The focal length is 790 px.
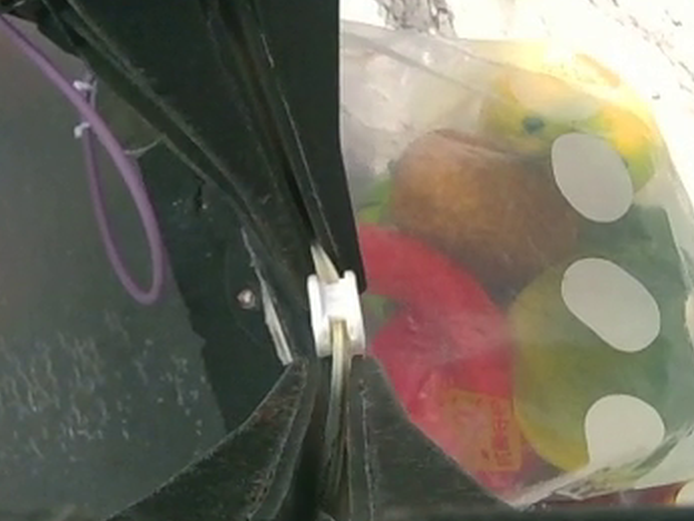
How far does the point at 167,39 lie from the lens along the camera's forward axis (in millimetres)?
121

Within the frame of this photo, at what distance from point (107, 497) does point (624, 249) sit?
16.59 inches

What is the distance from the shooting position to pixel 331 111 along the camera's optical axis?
5.59 inches

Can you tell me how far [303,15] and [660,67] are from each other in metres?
0.295

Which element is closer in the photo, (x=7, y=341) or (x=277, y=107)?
(x=277, y=107)

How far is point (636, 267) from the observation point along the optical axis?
0.221 metres

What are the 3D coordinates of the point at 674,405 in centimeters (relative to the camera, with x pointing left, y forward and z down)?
(-8.6, 20.4, 3.8)

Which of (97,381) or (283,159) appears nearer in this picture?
(283,159)

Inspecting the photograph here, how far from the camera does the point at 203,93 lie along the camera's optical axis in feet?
0.426

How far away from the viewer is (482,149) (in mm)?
232

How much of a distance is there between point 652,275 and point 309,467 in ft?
0.503

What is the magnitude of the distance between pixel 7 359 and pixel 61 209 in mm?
123

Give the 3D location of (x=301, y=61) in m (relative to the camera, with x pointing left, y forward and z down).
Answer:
(0.008, 0.134, -0.034)

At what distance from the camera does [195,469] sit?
0.091 m

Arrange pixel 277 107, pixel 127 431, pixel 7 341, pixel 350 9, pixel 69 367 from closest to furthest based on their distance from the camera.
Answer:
pixel 277 107
pixel 350 9
pixel 127 431
pixel 69 367
pixel 7 341

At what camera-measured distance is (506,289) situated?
0.213 m

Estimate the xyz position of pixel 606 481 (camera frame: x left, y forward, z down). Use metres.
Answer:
(-0.065, 0.195, 0.056)

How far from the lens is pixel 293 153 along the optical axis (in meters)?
0.145

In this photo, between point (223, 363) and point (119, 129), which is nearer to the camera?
point (223, 363)

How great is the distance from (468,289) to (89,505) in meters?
0.417

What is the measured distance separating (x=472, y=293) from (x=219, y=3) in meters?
0.114

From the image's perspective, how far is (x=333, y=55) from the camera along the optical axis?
13.6cm

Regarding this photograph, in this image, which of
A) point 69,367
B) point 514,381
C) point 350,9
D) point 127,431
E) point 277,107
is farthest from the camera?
point 69,367
